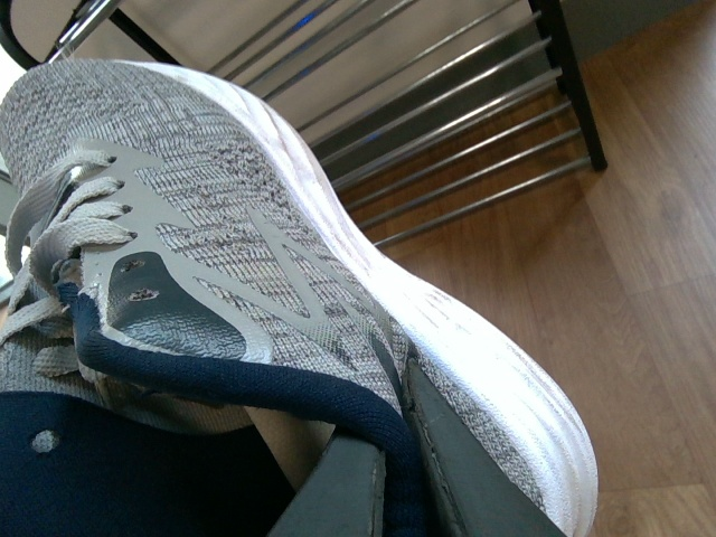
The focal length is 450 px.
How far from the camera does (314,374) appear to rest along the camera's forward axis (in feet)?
0.238

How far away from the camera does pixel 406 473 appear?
0.236 ft

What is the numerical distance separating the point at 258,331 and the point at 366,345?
0.020 m

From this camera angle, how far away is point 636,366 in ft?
1.552

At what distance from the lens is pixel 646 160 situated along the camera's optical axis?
0.557 meters

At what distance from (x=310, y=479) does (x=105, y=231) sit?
2.99 inches

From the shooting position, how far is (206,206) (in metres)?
0.115

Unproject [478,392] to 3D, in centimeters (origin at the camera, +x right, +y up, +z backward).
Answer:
(2.9, -2.9, -10.8)

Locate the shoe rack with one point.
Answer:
(449, 147)

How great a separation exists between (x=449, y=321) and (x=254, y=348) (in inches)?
2.74

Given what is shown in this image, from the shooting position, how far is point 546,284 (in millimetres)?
553

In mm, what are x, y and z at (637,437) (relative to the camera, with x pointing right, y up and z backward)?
(285, -168, -451)

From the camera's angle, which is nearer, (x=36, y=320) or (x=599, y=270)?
(x=36, y=320)

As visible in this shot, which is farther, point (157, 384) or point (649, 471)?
point (649, 471)

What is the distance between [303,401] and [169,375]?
0.021 metres

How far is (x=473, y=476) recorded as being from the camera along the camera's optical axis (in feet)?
0.212

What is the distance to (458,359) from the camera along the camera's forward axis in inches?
4.54

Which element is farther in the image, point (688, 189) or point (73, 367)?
point (688, 189)
